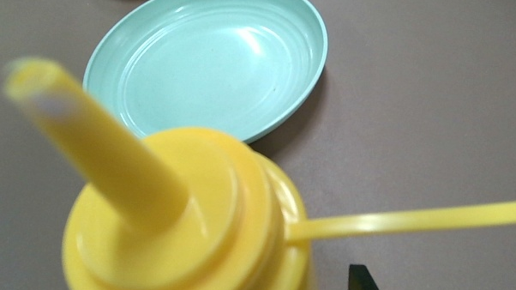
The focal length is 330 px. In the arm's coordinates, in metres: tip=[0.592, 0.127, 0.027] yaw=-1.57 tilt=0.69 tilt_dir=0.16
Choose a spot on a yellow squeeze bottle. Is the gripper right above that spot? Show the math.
Yellow squeeze bottle: pixel (180, 264)
Spot straight below the gripper: (254, 271)
Gap right in the image: about 0.004 m
Gap up in the image: about -0.021 m, after correcting for the viewing angle (in raw pixels, the point is above the landing spot)
Image right, in the arm's axes = (cos(yaw), sin(yaw)) = (cos(-1.57), sin(-1.57)) = (0.001, -1.000)
Image up, in the arm's axes = (-sin(yaw), cos(yaw)) = (1.000, 0.001)
Move = gap right * image right + gap up * image up = 0.004 * (0.001, -1.000) + (-0.021) * (1.000, 0.001) = (-0.021, -0.004) m
Goal = tip + move = (0.592, 0.127) + (-0.021, -0.004) = (0.571, 0.123) m
Length of the move = sqrt((-0.021)^2 + (-0.004)^2) = 0.021 m
Lined up (within 0.02 m)? 0.021 >= 0.02, so no
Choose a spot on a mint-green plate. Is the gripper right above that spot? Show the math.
Mint-green plate: pixel (225, 55)
Spot straight below the gripper: (254, 271)
Gap right in the image: about -0.036 m
Gap up in the image: about 0.190 m
Image right, in the arm's axes = (cos(yaw), sin(yaw)) = (cos(-1.57), sin(-1.57)) = (0.001, -1.000)
Image up, in the arm's axes = (-sin(yaw), cos(yaw)) = (1.000, 0.001)
Move = gap right * image right + gap up * image up = -0.036 * (0.001, -1.000) + 0.190 * (1.000, 0.001) = (0.190, 0.036) m
Goal = tip + move = (0.592, 0.127) + (0.190, 0.036) = (0.782, 0.163) m
Length of the move = sqrt(0.190^2 + 0.036^2) = 0.193 m
Lined up (within 0.02 m)? 0.193 >= 0.02, so no
